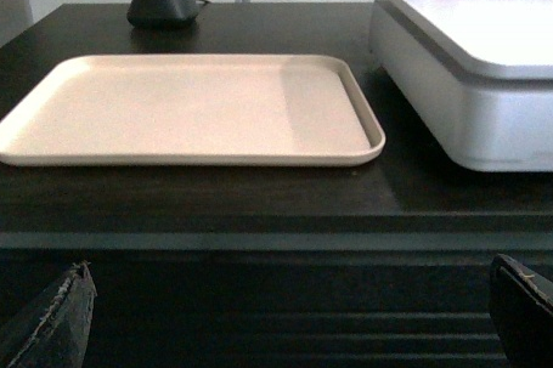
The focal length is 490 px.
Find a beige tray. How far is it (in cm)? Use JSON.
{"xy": [102, 108], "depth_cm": 45.2}
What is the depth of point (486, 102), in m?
0.302
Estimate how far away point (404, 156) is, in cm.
37.4
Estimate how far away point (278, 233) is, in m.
0.323
